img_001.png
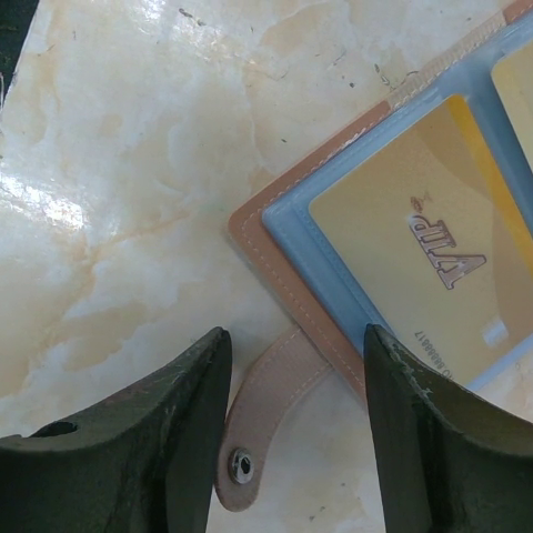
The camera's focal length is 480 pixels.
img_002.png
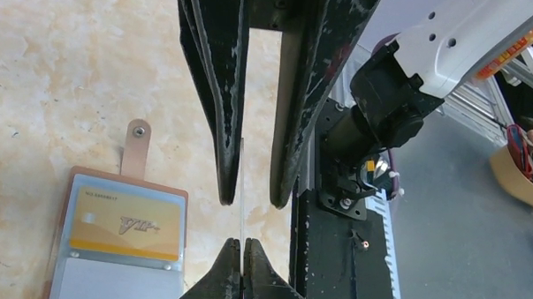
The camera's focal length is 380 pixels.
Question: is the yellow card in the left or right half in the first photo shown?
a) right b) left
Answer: a)

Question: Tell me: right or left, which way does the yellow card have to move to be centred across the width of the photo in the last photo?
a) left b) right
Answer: b)

